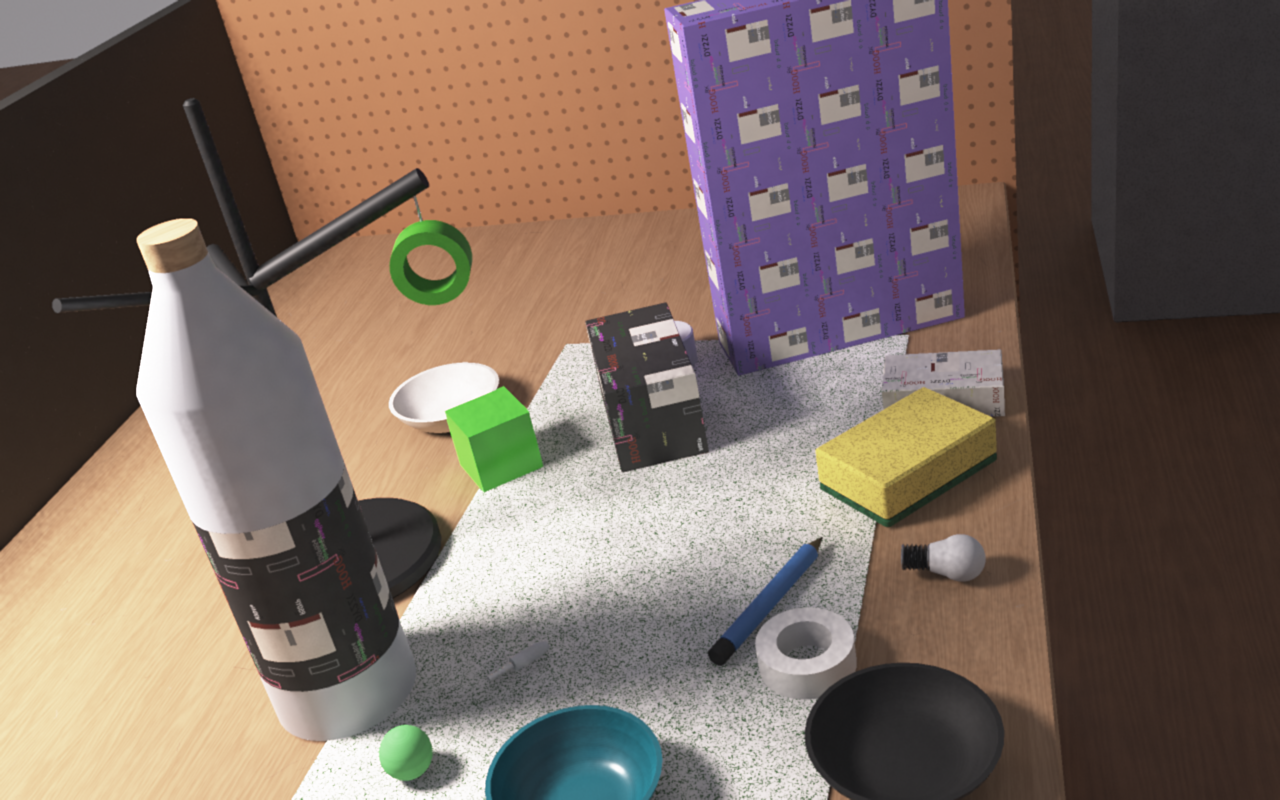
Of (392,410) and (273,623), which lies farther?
(392,410)

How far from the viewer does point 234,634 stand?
0.870 meters

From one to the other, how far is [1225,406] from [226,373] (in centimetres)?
182.0

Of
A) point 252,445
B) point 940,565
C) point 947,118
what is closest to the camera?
point 252,445

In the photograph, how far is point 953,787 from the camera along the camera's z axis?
0.647 metres

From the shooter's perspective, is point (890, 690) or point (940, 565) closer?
point (890, 690)

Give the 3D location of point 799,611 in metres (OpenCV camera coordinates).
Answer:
(0.094, 0.124, 0.759)

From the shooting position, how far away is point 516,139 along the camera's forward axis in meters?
1.358

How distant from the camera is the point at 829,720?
2.261ft

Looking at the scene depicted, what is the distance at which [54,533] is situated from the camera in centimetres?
102.3

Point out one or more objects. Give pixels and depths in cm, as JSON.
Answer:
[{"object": "box", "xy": [948, 378], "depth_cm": 93.5}]

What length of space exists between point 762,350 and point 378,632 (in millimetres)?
416

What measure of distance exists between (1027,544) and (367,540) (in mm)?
404

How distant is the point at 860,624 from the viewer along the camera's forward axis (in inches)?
30.35

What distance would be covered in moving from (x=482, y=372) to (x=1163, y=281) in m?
1.607

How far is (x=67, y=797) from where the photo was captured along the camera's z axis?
0.764 m

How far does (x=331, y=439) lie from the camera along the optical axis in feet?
2.326

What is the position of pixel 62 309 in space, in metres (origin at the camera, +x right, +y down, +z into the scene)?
(-0.304, -0.048, 0.680)
